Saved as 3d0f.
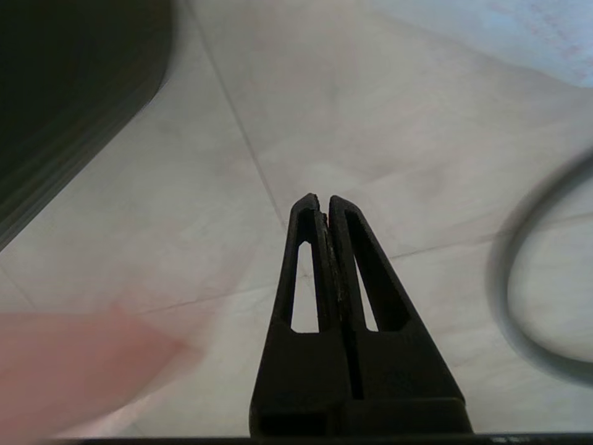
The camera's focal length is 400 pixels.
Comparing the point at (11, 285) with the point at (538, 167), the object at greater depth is the point at (11, 285).
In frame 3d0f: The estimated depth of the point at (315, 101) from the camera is 0.307 m.
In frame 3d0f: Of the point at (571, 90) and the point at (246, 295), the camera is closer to the point at (571, 90).
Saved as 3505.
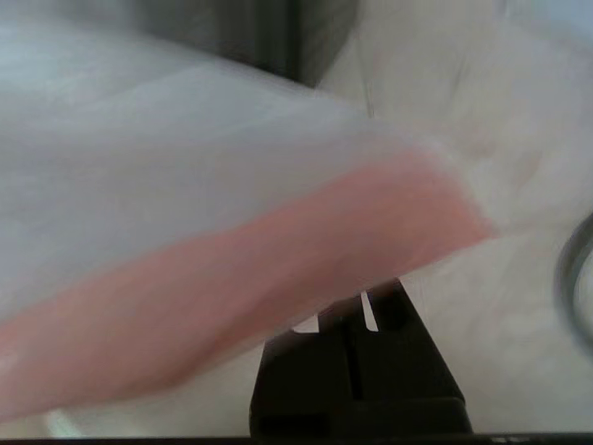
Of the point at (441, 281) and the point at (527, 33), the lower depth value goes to the point at (527, 33).
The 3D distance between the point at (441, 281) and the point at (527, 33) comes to 0.251 m.
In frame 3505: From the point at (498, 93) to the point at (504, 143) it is 0.046 m.
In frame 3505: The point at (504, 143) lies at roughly 0.360 m from the camera.
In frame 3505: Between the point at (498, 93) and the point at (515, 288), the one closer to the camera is the point at (498, 93).
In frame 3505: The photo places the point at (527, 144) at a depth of 0.355 m.
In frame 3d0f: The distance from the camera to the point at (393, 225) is 0.348 m.
